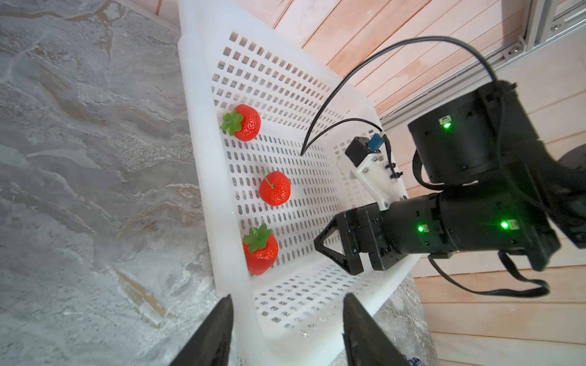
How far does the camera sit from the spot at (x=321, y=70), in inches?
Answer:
10.2
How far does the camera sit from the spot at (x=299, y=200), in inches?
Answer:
11.9
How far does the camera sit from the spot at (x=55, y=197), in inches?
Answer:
5.6
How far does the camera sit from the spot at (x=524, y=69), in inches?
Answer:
18.2
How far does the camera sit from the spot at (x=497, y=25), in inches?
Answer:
16.6
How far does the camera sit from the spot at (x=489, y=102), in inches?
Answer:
5.5
